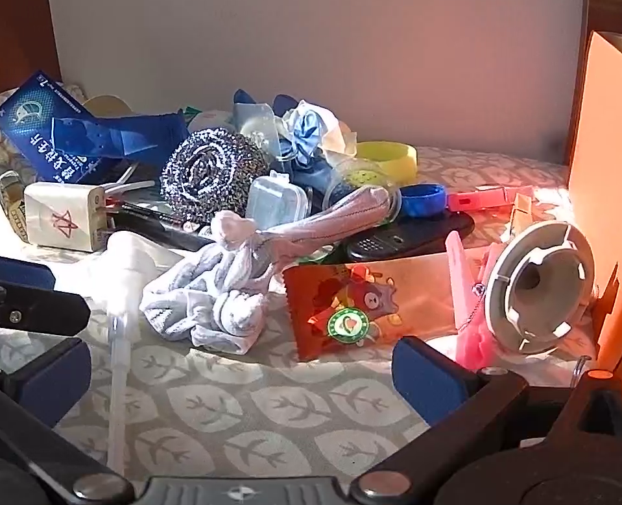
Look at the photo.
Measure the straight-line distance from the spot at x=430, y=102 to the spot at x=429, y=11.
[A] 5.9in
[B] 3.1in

B

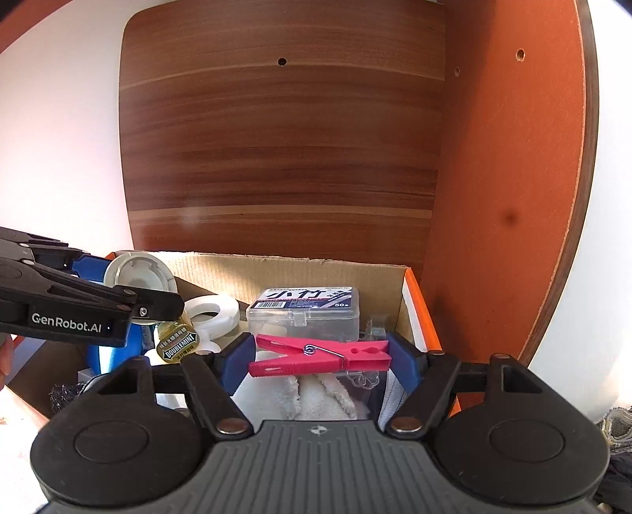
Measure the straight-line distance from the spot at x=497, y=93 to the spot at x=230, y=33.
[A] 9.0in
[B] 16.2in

A

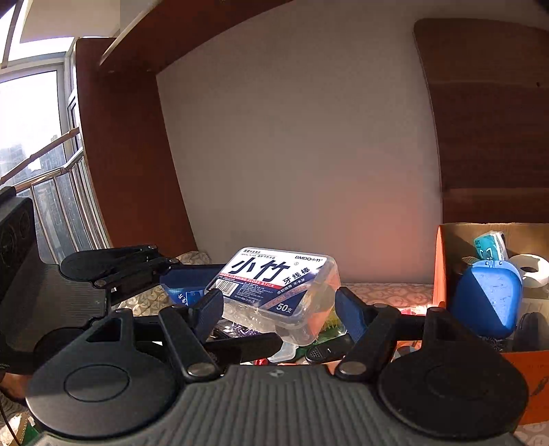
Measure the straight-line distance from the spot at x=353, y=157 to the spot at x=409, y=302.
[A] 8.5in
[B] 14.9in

A

